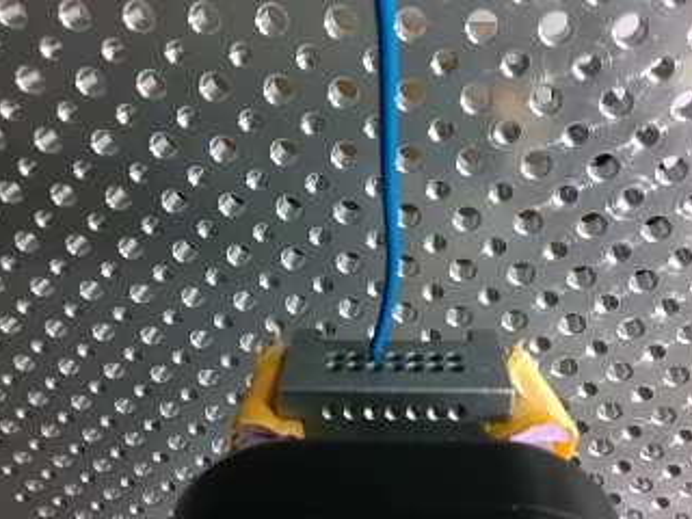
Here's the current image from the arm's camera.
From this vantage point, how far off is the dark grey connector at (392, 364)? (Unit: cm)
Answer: 12
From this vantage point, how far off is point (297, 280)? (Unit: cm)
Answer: 24
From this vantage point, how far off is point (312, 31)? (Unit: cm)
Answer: 19
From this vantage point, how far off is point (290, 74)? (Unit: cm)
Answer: 20
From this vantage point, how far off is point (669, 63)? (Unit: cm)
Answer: 18
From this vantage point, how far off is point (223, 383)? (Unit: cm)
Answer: 27
